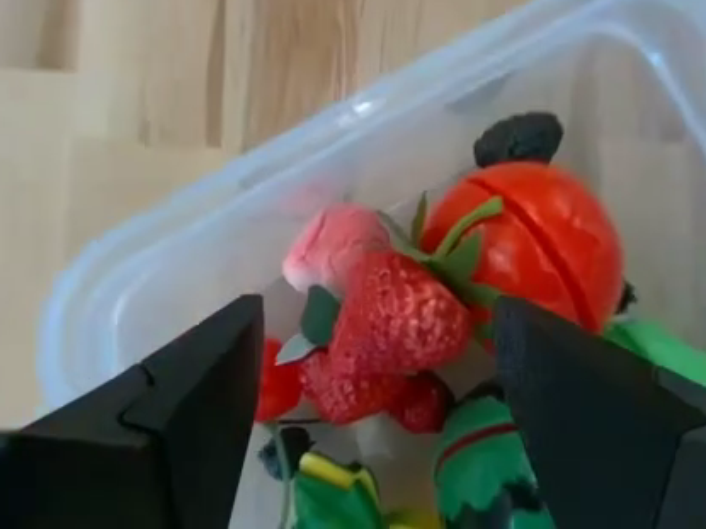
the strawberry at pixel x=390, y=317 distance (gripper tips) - 13 mm
